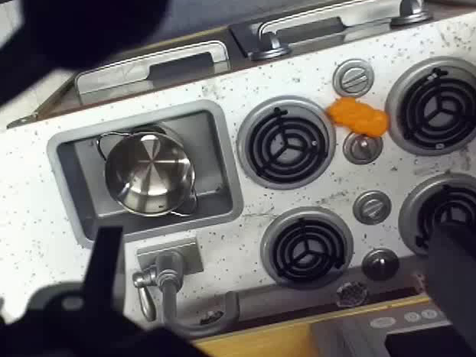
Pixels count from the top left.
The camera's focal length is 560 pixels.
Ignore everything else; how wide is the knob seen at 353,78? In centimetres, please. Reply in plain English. Width-wise, the knob seen at 353,78 comes in at 5.2 cm.
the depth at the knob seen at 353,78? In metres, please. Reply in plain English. From the viewpoint of this photo, the knob seen at 353,78 is 0.736 m away.
